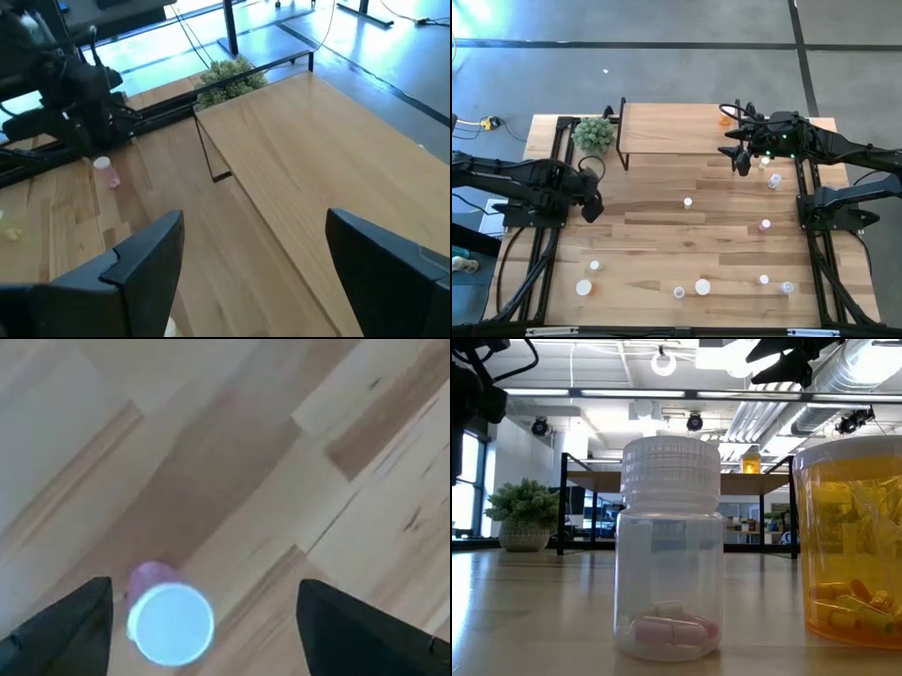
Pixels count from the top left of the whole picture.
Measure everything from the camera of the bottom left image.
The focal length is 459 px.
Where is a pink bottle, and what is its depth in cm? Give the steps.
Pixel: (170, 621)
Endpoints: (129, 613), (212, 613)
Apparent size = 212 - 129 = 83 px
Physical size: about 3.0 cm
Distance from the camera = focal length * physical size / apparent size = 459 * 3.0 / 83 = 16.6 cm
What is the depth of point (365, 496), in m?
0.228
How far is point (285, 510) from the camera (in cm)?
22.2
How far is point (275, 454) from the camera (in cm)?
21.8
